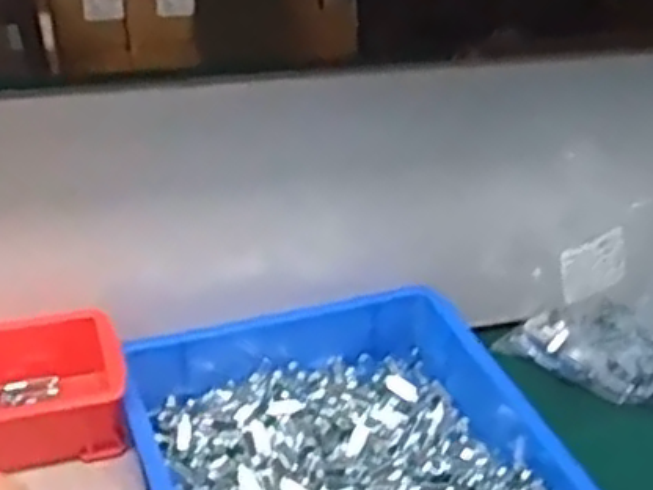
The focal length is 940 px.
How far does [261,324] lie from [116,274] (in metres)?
0.11

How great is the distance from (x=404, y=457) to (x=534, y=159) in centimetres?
24.2

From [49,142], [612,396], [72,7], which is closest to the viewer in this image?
[49,142]

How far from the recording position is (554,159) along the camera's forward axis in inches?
26.83

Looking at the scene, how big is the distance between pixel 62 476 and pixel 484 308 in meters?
0.35

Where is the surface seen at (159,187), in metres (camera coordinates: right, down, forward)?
(-0.115, -0.039, 0.659)

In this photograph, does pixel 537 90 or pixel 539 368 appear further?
pixel 539 368

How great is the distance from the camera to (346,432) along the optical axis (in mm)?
605

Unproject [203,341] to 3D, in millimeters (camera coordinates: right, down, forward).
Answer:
(-87, 68, 664)

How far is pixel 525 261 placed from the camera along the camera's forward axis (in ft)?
2.40

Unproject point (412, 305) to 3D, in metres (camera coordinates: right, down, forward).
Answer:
(0.065, 0.046, 0.709)

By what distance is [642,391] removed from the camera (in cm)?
69.5

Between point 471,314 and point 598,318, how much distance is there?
0.10m

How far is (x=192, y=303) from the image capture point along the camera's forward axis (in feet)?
2.28

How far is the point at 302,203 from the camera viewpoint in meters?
0.68

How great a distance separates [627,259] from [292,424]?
28.2 centimetres

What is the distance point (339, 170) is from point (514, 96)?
13.3 centimetres

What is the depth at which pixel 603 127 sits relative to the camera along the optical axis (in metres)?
0.67

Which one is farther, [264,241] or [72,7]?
[72,7]

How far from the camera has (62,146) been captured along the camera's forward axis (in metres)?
0.63

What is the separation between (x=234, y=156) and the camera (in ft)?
2.16

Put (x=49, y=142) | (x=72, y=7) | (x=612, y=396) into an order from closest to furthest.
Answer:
(x=49, y=142) → (x=612, y=396) → (x=72, y=7)
